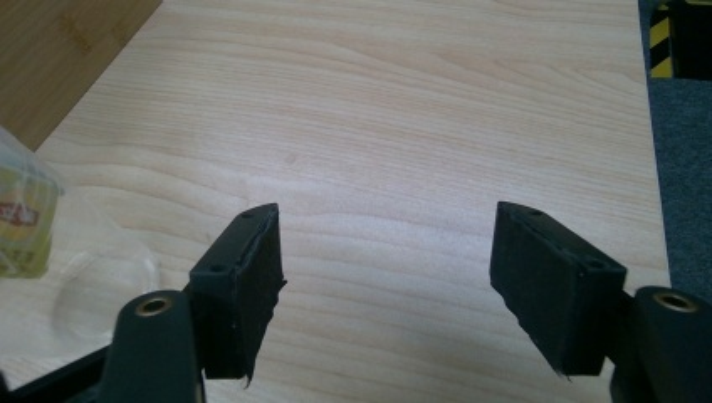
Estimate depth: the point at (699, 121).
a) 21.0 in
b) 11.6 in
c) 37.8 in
c)

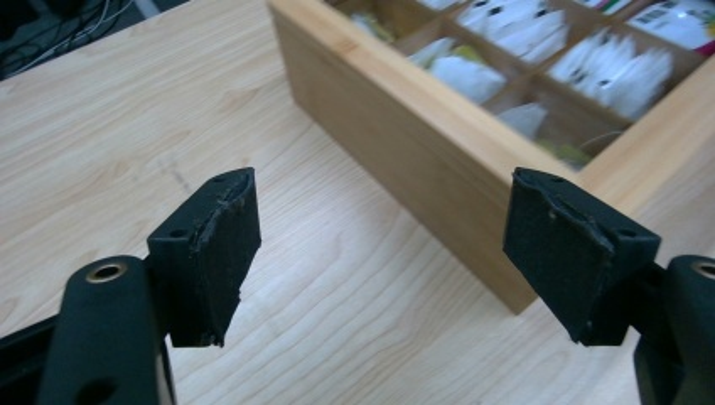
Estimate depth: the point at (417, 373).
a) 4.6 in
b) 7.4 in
b)

